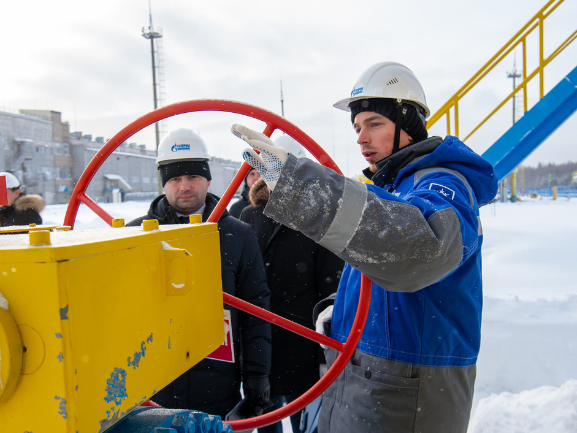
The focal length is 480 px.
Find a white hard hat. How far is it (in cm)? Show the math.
Pixel: (387, 86)
Opposite edges: (332, 105), (423, 88)
Size in pixels = √((423 - 332)² + (105 - 88)²) = 93 px
Physical size ≈ 32.3 cm
Distance = focal length · physical size / size in pixels = 480 · 32.3 / 93 = 166.7 cm
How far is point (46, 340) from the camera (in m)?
0.699
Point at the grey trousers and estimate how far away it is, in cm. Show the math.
Pixel: (397, 398)
Opposite edges: (322, 400), (472, 398)
Size in pixels = √((472 - 322)² + (400 - 398)²) = 150 px
Physical size ≈ 43.9 cm
Distance = focal length · physical size / size in pixels = 480 · 43.9 / 150 = 140.5 cm
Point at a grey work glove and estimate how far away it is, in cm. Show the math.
Pixel: (265, 155)
Opposite edges: (238, 124), (279, 175)
Size in pixels = √((279 - 238)² + (175 - 124)²) = 65 px
Physical size ≈ 15.5 cm
Distance = focal length · physical size / size in pixels = 480 · 15.5 / 65 = 114.5 cm
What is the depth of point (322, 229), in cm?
105.6
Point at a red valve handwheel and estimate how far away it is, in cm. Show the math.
Pixel: (214, 215)
Opposite edges: (155, 110), (333, 377)
Size in pixels = √((333 - 155)² + (377 - 110)²) = 321 px
Physical size ≈ 91.5 cm
Distance = focal length · physical size / size in pixels = 480 · 91.5 / 321 = 136.8 cm
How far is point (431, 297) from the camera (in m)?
1.372
